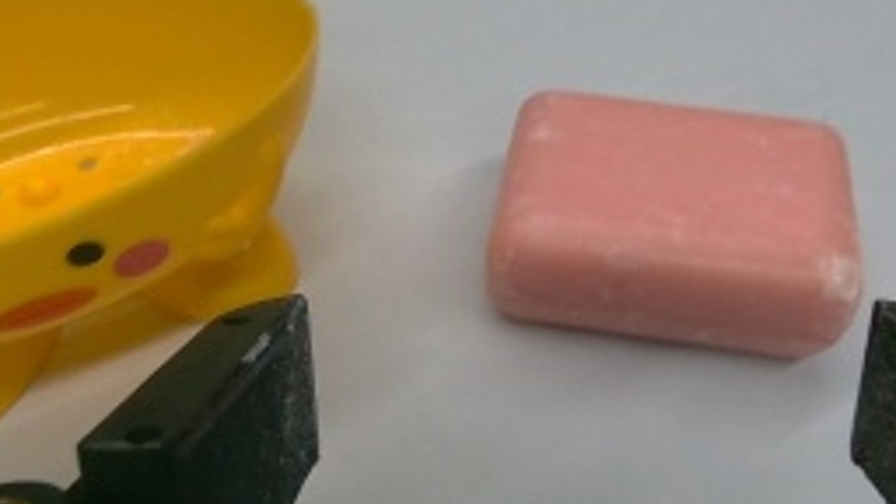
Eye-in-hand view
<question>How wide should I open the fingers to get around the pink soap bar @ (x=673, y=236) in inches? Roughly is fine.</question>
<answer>3</answer>
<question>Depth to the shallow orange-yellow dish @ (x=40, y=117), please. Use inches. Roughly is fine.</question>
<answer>6</answer>
